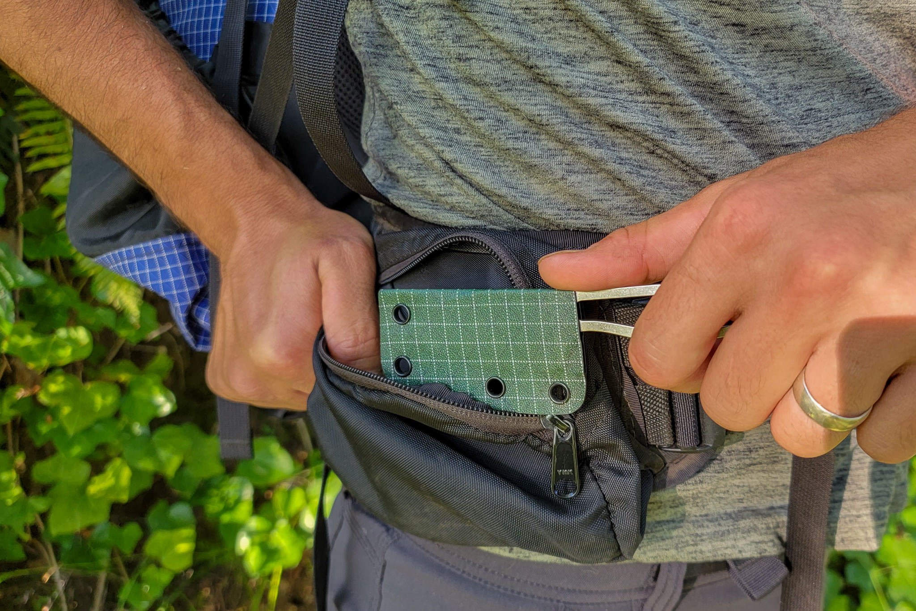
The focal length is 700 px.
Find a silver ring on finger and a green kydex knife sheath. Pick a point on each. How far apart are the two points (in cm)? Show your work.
Silver ring on finger: at (822, 410), depth ≈ 21.4 cm
Green kydex knife sheath: at (494, 343), depth ≈ 28.2 cm
Difference in the image plane ≈ 9.8 cm
Depth difference = 28.2 − 21.4 = 6.8 cm
Distance = √(difference in the image plane² + depth difference²) = √(9.8² + 6.8²) = 11.9 cm
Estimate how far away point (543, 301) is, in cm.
26.8
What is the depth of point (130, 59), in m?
0.346
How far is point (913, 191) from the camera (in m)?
0.205
